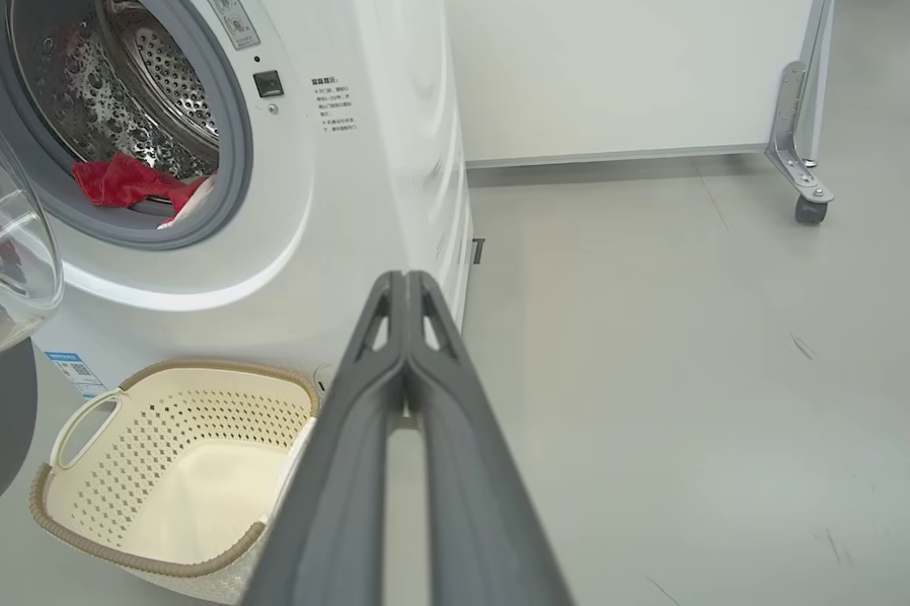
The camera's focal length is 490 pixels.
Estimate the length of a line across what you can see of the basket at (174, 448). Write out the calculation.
Real span ≈ 23.9 cm
Edge pixels: (125, 569), (210, 361)
Span in pixels = √((210 - 125)² + (569 - 361)²) = 225 px
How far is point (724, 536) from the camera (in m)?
0.467
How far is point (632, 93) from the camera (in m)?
0.859
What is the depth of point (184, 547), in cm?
55.9
